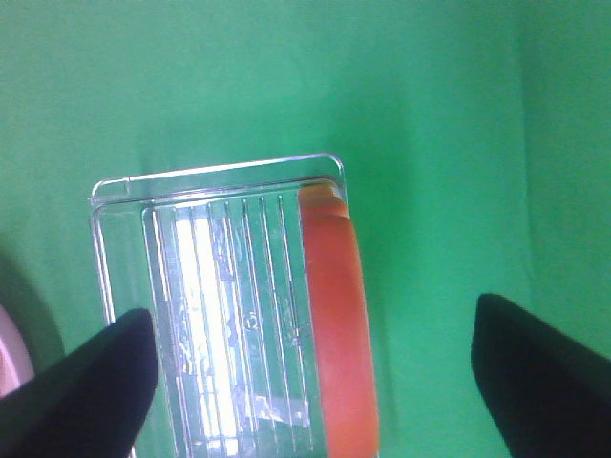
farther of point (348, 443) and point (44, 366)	point (44, 366)
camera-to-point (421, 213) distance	29.2 centimeters
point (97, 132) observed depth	29.5 centimeters
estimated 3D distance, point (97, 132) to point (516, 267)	26.9 centimeters
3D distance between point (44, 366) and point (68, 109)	16.3 centimeters
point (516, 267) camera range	29.2 centimeters
